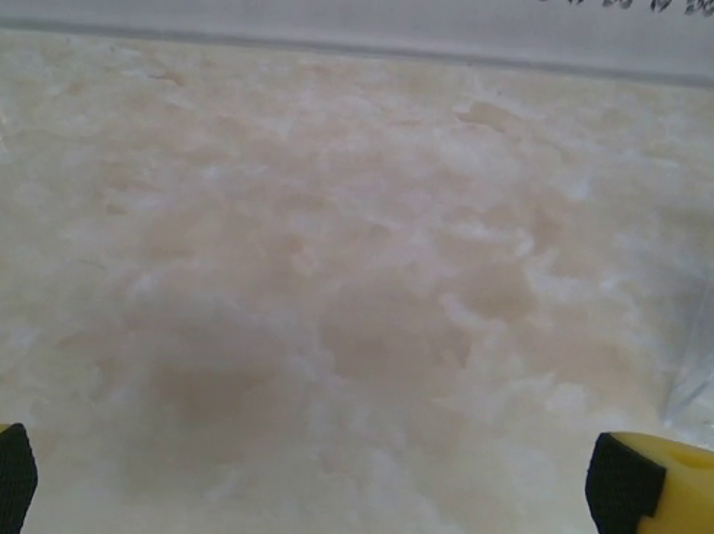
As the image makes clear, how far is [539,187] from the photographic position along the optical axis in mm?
347

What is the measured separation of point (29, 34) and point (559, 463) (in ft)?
1.425

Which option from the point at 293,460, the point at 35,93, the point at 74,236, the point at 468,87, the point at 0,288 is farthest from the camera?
the point at 468,87

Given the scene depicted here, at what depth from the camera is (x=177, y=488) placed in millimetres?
220

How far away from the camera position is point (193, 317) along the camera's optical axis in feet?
0.874

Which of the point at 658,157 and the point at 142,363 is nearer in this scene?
the point at 142,363

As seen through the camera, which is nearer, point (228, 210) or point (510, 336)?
point (510, 336)

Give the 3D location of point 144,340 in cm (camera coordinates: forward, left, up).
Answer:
(25.6, 9.8, -3.4)

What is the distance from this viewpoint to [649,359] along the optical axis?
0.282 m

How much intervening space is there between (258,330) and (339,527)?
0.304ft

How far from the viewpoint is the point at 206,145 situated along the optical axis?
0.339 metres

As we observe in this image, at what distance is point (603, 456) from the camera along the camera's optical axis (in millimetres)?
94

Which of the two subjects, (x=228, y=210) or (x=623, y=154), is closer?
(x=228, y=210)

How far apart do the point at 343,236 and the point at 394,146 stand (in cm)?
8.2

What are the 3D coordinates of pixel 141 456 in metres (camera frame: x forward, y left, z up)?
(0.225, 0.087, -0.077)

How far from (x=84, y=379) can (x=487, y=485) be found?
17.5 cm

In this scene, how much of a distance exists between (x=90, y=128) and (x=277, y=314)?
0.590ft

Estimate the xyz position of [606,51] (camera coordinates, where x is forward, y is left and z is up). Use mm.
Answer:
(445, -189, 165)

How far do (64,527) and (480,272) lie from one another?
220 mm

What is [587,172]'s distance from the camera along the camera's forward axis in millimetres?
360

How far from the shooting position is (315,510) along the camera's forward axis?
0.222m

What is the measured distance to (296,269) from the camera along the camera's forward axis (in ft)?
0.953

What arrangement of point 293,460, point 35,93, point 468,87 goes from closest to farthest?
point 293,460, point 35,93, point 468,87
